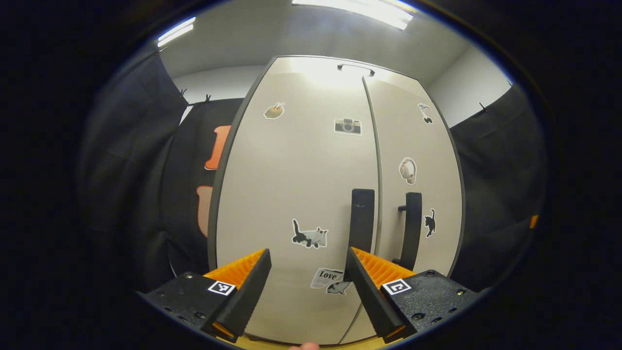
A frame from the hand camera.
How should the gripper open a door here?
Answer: Grip a dark handle firmly and pull slowly, keeping clear of the door as it swings.
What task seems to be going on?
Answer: Approaching a cabinet, perhaps to open it
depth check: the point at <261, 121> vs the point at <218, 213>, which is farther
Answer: the point at <261, 121>
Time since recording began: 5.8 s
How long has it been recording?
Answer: It has been recording for 5.8 seconds.
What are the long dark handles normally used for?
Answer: They are normally gripped to pull the doors open.
